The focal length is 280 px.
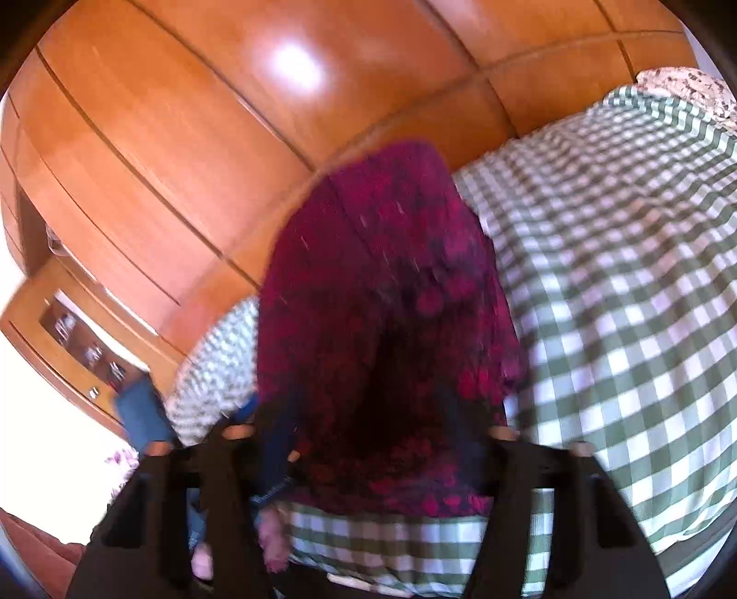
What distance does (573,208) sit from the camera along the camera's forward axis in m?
0.249

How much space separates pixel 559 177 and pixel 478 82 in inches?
12.53

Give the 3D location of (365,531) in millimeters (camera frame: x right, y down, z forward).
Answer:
(-3, 187, 189)

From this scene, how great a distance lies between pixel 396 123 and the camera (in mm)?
504

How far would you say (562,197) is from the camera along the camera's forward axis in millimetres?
269

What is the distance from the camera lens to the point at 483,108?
1.483 ft

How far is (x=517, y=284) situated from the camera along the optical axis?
0.783ft

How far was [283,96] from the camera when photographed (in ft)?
1.488

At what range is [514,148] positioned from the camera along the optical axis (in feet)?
1.277

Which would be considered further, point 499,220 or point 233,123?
point 233,123

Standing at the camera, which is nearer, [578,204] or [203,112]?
[578,204]

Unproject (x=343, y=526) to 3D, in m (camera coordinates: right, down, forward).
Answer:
(-0.023, 0.194, 0.204)

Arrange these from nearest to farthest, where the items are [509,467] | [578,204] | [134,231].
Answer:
[509,467] → [578,204] → [134,231]

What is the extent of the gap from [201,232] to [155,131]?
333 mm

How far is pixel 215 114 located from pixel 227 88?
7.0 centimetres

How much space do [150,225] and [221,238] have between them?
0.878ft

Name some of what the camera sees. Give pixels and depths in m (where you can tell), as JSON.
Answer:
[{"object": "bedcover", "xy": [621, 300]}, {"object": "wardrobe doors", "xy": [207, 115], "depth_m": 0.455}, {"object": "garment", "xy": [382, 300]}]

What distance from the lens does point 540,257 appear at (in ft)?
0.780
